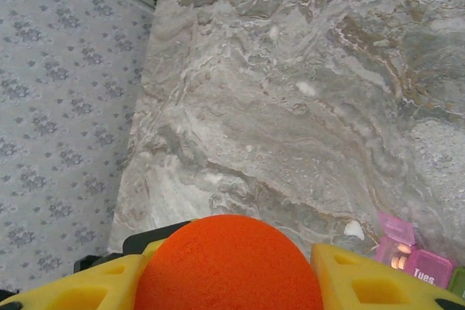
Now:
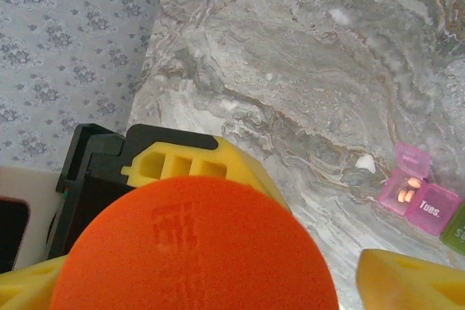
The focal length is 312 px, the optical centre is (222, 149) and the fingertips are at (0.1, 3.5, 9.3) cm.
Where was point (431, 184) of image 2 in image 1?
[420, 250]
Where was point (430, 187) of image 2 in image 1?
[420, 254]
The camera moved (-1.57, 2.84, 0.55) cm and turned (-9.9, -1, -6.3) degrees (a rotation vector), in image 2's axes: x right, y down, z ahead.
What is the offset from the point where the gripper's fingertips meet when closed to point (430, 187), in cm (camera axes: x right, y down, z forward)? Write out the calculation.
Same point in image 1: (420, 254)
Lens distortion: small
Corrected for the turn = (420, 254) rotated by (9.9, 1, 6.3) degrees = (409, 218)
Shift in y = 218 - 187 = 31 px
Pixels from centre = 218 - 149 = 69 px
Depth = (focal length * move down - pixels from centre * move ahead) / shift = (312 * 2.84 - 69 * 0.55) / 31 = (886.08 - 37.95) / 31 = 848.13 / 31 = 27.4 cm
Right of the camera: about 18.6 cm
Down from the camera: about 3.5 cm
Offset = (right, down, depth) - fingertips = (18.6, 3.5, 27.4) - (0.1, 3.5, 9.3) = (18.5, 0.0, 18.1) cm
If I closed now, would that point be between the fingertips? no
